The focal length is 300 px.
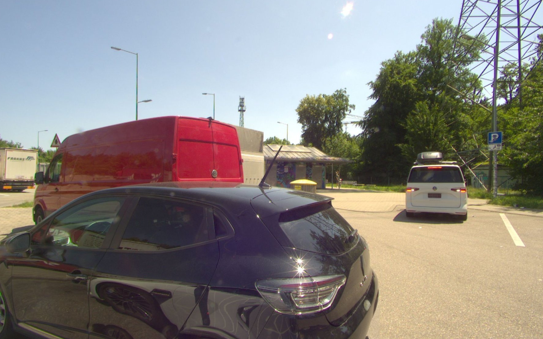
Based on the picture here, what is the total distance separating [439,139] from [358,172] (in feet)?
97.8

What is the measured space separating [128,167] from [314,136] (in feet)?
212

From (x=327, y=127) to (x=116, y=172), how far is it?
63.9m

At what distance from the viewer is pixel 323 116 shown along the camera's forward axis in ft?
219

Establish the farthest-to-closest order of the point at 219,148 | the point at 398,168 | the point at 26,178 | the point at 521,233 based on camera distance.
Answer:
the point at 398,168 > the point at 26,178 > the point at 521,233 > the point at 219,148

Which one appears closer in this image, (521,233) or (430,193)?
(521,233)

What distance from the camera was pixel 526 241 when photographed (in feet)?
23.0

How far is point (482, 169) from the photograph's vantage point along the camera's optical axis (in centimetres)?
3760

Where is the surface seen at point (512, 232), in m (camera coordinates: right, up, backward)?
(6.49, -1.64, -8.22)

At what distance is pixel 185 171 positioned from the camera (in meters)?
4.98

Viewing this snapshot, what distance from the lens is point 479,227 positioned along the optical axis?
901 centimetres

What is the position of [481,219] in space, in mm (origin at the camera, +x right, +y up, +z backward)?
(7422, -1694, -10762)

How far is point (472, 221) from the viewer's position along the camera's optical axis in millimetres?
10207

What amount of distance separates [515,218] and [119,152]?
1306 cm

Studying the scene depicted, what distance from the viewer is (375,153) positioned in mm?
53292

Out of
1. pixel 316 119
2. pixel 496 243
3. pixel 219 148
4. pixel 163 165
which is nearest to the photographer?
pixel 163 165

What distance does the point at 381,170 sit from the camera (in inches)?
2140

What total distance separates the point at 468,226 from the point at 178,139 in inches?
349

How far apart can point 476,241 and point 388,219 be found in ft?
12.1

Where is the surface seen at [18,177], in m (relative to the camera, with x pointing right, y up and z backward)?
(-23.66, -0.71, -27.43)

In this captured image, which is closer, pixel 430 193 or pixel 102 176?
pixel 102 176

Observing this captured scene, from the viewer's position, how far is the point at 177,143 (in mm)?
4924
